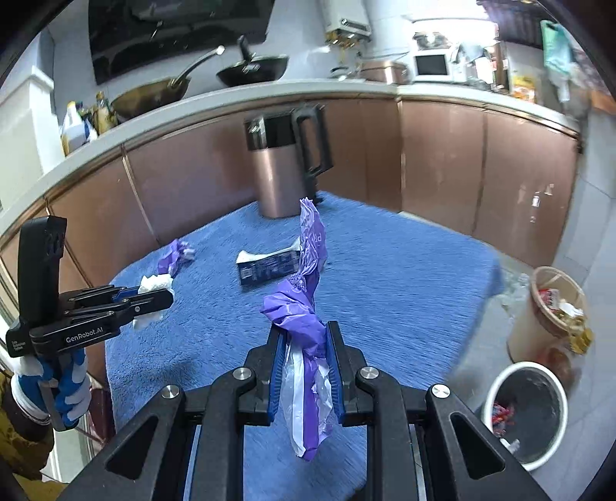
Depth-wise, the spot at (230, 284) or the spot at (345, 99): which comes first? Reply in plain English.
Closer: the spot at (230, 284)
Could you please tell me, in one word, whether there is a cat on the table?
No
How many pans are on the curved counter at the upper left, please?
There are two pans on the counter.
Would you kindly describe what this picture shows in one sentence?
A black gripper holds a crumpled purple and white wrapper over a blue-covered table in a kitchen, while a gloved hand holds another black gripper at the left.
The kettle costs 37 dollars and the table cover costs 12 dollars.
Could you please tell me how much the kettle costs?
37 dollars
